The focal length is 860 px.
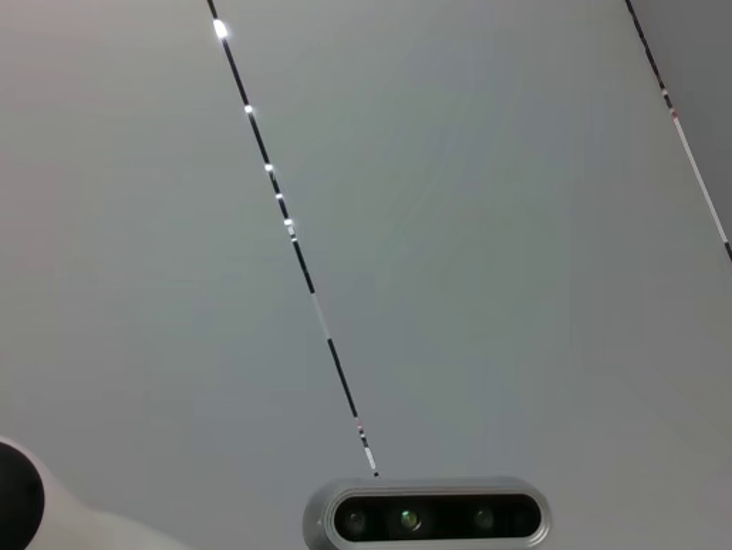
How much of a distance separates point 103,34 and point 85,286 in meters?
0.236

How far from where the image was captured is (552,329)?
82.8 cm

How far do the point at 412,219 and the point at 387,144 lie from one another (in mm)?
78

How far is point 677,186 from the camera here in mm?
843

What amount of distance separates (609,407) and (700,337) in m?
0.112

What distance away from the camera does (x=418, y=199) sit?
831mm

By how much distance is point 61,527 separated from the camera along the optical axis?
1.533 feet

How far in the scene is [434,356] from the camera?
821 mm

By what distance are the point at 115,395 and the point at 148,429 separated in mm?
43

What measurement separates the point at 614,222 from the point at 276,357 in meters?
0.352

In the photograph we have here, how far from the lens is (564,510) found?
2.681 ft

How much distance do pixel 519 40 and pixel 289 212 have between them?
0.286 m

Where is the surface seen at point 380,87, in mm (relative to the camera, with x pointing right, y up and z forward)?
(14, 184, 837)

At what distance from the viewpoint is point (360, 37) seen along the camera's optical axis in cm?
83.8

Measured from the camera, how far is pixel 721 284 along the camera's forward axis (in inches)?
32.97

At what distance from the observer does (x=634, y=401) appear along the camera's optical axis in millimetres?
826

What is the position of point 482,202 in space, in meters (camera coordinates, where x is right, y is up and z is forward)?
(0.114, 0.071, 0.834)

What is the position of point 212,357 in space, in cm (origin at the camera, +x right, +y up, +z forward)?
(-14.1, -7.6, 79.9)
